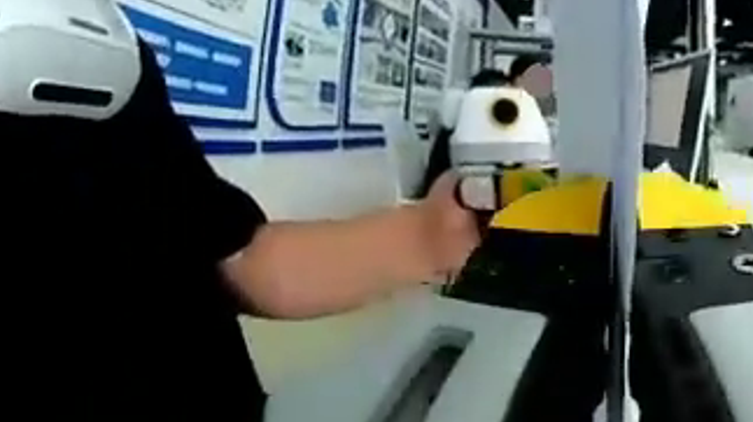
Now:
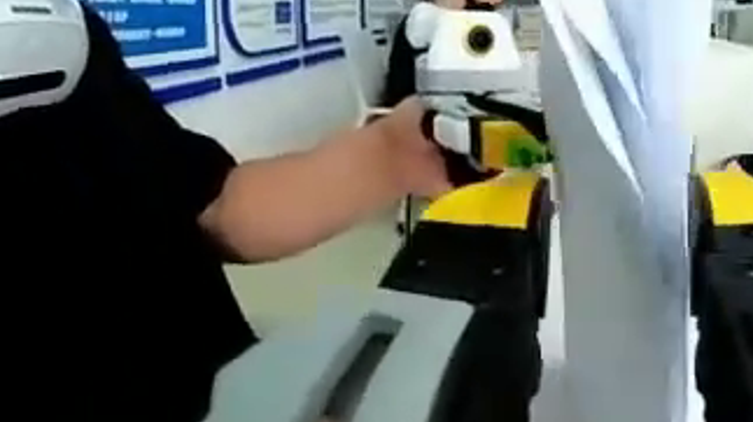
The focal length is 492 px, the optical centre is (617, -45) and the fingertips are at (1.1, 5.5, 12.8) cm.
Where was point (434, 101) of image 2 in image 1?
[466, 170]
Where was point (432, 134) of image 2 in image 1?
[461, 197]
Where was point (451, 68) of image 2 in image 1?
[482, 141]
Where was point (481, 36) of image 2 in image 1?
[511, 109]
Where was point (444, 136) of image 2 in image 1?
[471, 196]
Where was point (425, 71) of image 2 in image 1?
[458, 144]
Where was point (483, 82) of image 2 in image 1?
[512, 154]
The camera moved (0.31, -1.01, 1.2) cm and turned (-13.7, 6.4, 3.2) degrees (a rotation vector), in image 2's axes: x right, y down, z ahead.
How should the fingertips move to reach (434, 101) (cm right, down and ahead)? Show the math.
In image 1: (466, 170)
Lens distortion: too large to triangulate
Depth ≈ 32.3 cm
Right of the camera ≈ -13.1 cm
Down from the camera ≈ 10.4 cm
From the fingertips = (right, down, depth) − fingertips = (-13.1, 10.4, 32.3) − (1.1, 5.5, 12.8) = (-14.2, 4.9, 19.5) cm
Between the fingers? no
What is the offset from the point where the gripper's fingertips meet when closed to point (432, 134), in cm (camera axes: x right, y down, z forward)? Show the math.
In image 1: (461, 197)
Lens distortion: too large to triangulate
Depth ≈ 31.4 cm
Right of the camera ≈ -13.1 cm
Down from the camera ≈ 12.6 cm
From the fingertips = (right, down, depth) − fingertips = (-13.1, 12.6, 31.4) − (1.1, 5.5, 12.8) = (-14.2, 7.1, 18.6) cm
Between the fingers? no
